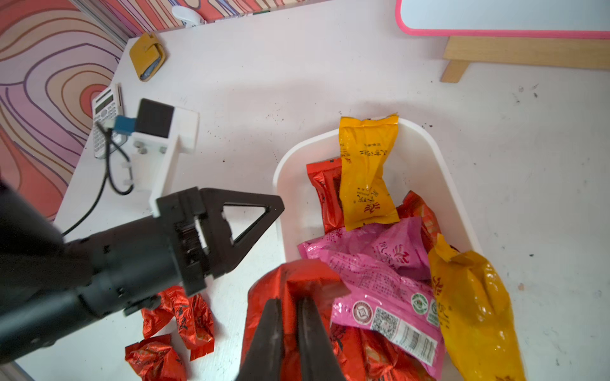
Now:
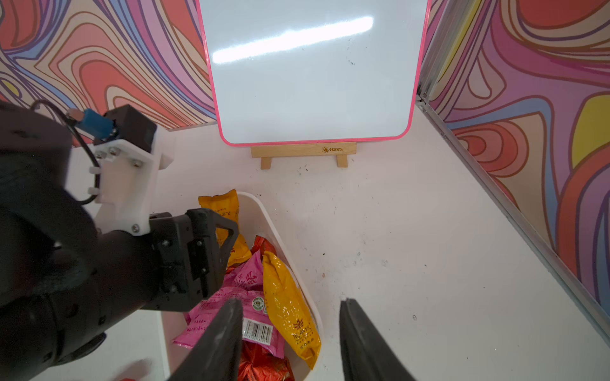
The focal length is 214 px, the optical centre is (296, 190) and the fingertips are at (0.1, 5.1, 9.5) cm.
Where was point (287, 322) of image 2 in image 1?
[483, 371]
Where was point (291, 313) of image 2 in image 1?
[496, 363]
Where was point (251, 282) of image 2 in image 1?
[401, 261]
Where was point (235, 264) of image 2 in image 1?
[374, 224]
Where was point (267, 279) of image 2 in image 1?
[472, 297]
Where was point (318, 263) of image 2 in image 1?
[517, 265]
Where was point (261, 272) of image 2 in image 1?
[417, 251]
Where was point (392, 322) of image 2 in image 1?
out of view
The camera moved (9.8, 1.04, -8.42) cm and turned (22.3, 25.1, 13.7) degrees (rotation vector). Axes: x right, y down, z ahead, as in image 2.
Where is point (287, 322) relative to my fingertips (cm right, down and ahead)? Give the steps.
Same point in image 1: (483, 371)
Lens distortion: small
With the camera's turn undone = (483, 371) rotated by (-22.3, -25.1, -13.7) degrees = (443, 423)
Parallax in x = 443 - 287 = 156 px
Pixels from centre = 443 - 296 = 147 px
Depth = (focal length · move right - pixels from centre · move ahead) / parallax = (214 · 9.8 - 147 · (-8.42)) / 156 = (2097.2 - (-1237.74)) / 156 = 3334.94 / 156 = 21.4 cm
Right of the camera ≈ -0.9 cm
Down from the camera ≈ 12.4 cm
From the fingertips = (right, down, depth) - fingertips = (-0.9, 12.4, 21.4) - (0.1, 5.1, 9.5) = (-1.0, 7.3, 11.9) cm
Between the fingers? no
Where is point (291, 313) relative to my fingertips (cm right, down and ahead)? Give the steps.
Same point in image 1: (496, 363)
Lens distortion: small
With the camera's turn undone = (496, 363) rotated by (-22.3, -25.1, -13.7) degrees = (446, 405)
Parallax in x = 446 - 291 = 155 px
Pixels from centre = 446 - 296 = 150 px
Depth = (focal length · move right - pixels from centre · move ahead) / parallax = (214 · 9.8 - 150 · (-8.42)) / 155 = (2097.2 - (-1263)) / 155 = 3360.2 / 155 = 21.7 cm
Right of the camera ≈ -0.4 cm
Down from the camera ≈ 11.7 cm
From the fingertips = (right, down, depth) - fingertips = (-0.4, 11.7, 21.7) - (0.1, 5.1, 9.5) = (-0.5, 6.6, 12.2) cm
Between the fingers? no
